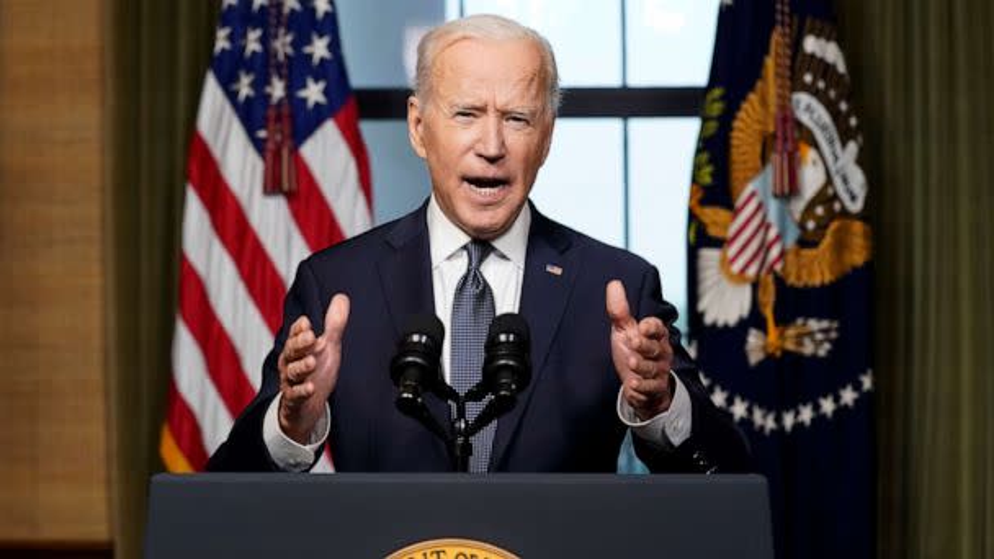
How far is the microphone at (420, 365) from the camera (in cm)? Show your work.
Edge pixels: (416, 317), (417, 416)
Real size across the line of sight: about 12.8 cm
Size in pixels = sqrt((417 - 416)^2 + (416 - 317)^2) = 99 px
Focal length: about 3090 px
Distance = focal length * real size / size in pixels = 3090 * 12.8 / 99 = 399.5 cm
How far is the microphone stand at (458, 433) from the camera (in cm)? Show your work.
Edge pixels: (395, 402), (514, 402)
Real size across the line of sight: about 15.8 cm
Size in pixels = 514 - 395 = 119 px
Distance = focal length * real size / size in pixels = 3090 * 15.8 / 119 = 410.3 cm
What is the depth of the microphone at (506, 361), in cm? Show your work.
Edge pixels: (511, 313), (504, 409)
Real size across the line of sight: about 12.6 cm
Size in pixels = sqrt((511 - 504)^2 + (409 - 313)^2) = 96 px
Distance = focal length * real size / size in pixels = 3090 * 12.6 / 96 = 405.6 cm
